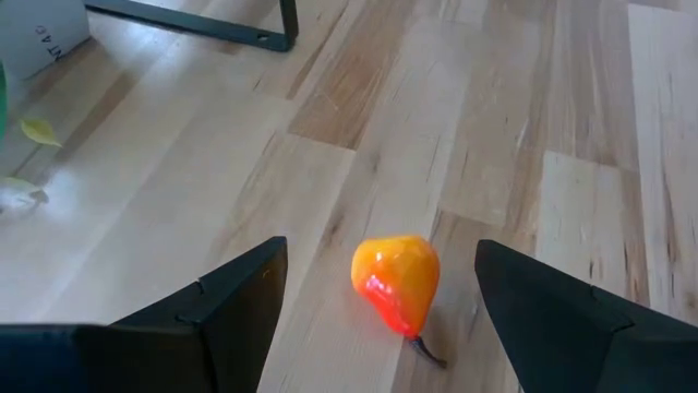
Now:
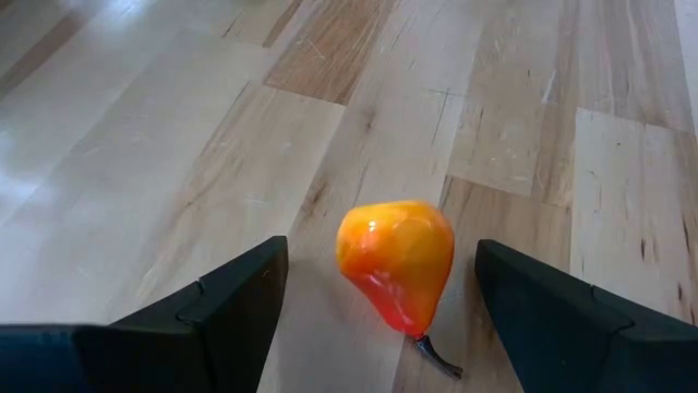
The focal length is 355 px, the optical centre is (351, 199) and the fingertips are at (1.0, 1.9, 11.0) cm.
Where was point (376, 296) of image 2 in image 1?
[381, 307]
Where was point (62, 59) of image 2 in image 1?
[123, 112]
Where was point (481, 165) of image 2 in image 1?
[465, 200]
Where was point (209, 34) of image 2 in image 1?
[243, 88]
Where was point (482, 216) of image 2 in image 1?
[465, 243]
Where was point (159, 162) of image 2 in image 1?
[208, 199]
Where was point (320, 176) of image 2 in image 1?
[336, 210]
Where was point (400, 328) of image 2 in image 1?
[400, 331]
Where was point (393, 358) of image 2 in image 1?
[394, 356]
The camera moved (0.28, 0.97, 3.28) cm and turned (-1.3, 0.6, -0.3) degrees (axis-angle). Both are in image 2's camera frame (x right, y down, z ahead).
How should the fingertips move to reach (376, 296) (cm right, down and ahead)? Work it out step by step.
Same point in image 1: (381, 307)
Lens distortion: small
Without the rotation = (381, 307) rotated by (1.3, -0.6, 0.3) degrees = (377, 298)
Disparity in y = 298 − 296 = 2 px, too small to triangulate
Depth ≈ 9.0 cm
Right of the camera = (x − centre x) × depth / focal length = (376 − 351) × 9.0 / 355 = 0.6 cm
Down from the camera = (y − centre y) × depth / focal length = (296 − 199) × 9.0 / 355 = 2.5 cm
Offset = (right, down, depth) − fingertips = (0.6, 2.5, 9.0) − (1.0, 1.9, 11.0) = (-0.4, 0.6, -2.0) cm
Would closing now pinch that exact spot? yes
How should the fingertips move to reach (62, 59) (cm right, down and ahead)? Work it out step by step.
Same point in image 1: (123, 112)
Lens distortion: small
Without the rotation = (123, 112) rotated by (1.3, -0.6, 0.3) degrees = (117, 102)
Disparity in x = 117 − 62 = 55 px
Pixels from centre = 117 − 351 = -234 px
Depth = (focal length × move right − pixels from centre × move ahead) / disparity = (355 × 0.28 − (-234) × 3.28) / 55 = (99.4 − (-767.52)) / 55 = 866.92 / 55 = 15.8 cm
Right of the camera ≈ -13.0 cm
Down from the camera ≈ -6.3 cm
Offset = (right, down, depth) − fingertips = (-13.0, -6.3, 15.8) − (1.0, 1.9, 11.0) = (-14.0, -8.2, 4.8) cm
Would closing now pinch that exact spot? no
